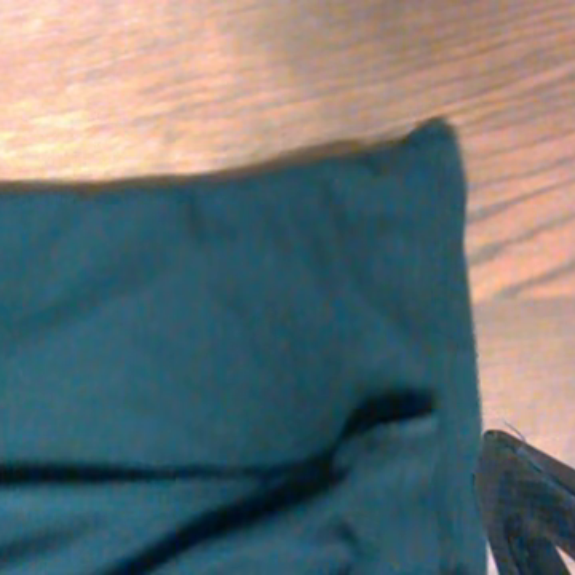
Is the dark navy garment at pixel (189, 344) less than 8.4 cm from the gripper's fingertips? No
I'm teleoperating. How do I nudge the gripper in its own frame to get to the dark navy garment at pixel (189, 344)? Left by 2.0 cm, then down by 8.1 cm, then forward by 18.2 cm
